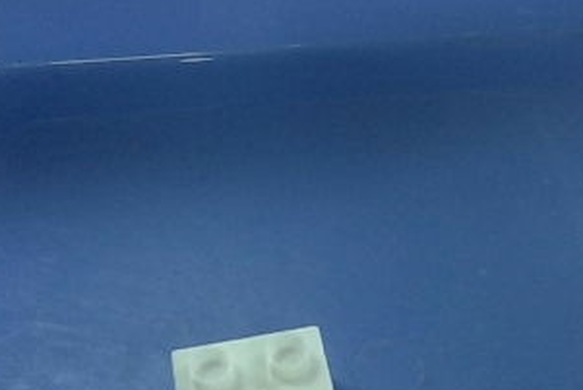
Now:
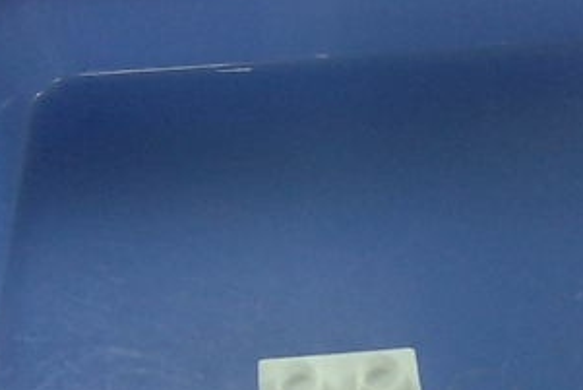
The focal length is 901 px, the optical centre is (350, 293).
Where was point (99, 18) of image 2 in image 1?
[33, 11]
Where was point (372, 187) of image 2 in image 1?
[294, 172]
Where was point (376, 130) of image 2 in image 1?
[299, 119]
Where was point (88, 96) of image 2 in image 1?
[23, 86]
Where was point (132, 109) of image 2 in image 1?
[66, 99]
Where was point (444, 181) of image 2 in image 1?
[362, 166]
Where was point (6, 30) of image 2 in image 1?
out of view
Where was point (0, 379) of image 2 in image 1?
out of view
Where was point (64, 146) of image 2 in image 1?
out of view
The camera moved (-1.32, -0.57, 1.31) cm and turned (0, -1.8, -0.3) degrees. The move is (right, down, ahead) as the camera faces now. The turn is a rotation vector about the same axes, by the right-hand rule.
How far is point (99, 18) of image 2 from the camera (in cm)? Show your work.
Same point in image 1: (33, 11)
Lens distortion: small
Without the rotation = (33, 11) rotated by (0, 1.8, 0.3) degrees = (66, 12)
Parallax in x = 66 - 99 = -33 px
Pixels from centre = 66 - 350 = -284 px
Depth = (focal length · move right - pixels from centre · move ahead) / parallax = (901 · (-1.32) - (-284) · 1.31) / (-33) = (-1189.32 - (-372.04)) / (-33) = -817.28 / (-33) = 24.8 cm
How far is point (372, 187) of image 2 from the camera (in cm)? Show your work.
Same point in image 1: (294, 172)
Lens distortion: small
Without the rotation = (294, 172) rotated by (0, 1.8, 0.3) degrees = (323, 172)
Parallax in x = 323 - 372 = -49 px
Pixels from centre = 323 - 350 = -27 px
Depth = (focal length · move right - pixels from centre · move ahead) / parallax = (901 · (-1.32) - (-27) · 1.31) / (-49) = (-1189.32 - (-35.37)) / (-49) = -1153.95 / (-49) = 23.6 cm
